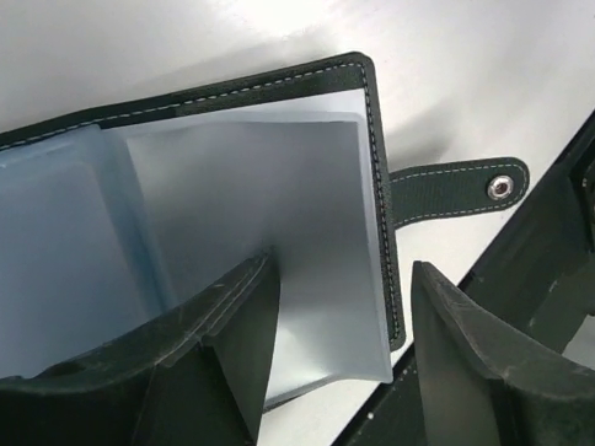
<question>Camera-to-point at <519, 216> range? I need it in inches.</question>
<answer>10.5 in.</answer>
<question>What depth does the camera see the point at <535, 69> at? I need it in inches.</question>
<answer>9.6 in.</answer>
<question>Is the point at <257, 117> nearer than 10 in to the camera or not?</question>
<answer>Yes.</answer>
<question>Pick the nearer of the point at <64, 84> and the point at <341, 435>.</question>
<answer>The point at <64, 84>.</answer>
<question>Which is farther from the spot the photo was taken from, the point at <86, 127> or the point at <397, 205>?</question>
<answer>The point at <397, 205>.</answer>
